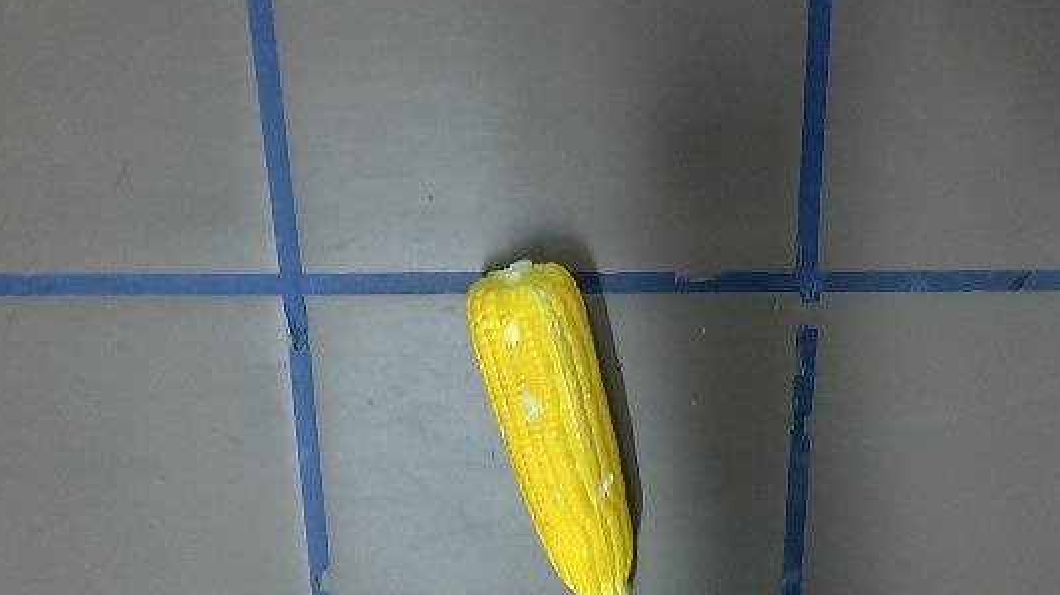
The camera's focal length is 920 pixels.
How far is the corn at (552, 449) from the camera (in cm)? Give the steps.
Physical size: about 4.7 cm
Edges: (510, 460), (614, 434)
Size in pixels = sqrt((614 - 510)^2 + (460 - 434)^2) = 107 px
Depth = focal length * physical size / size in pixels = 920 * 4.7 / 107 = 40.4 cm
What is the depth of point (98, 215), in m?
0.404
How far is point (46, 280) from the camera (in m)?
0.411
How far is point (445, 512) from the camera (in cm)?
45.0
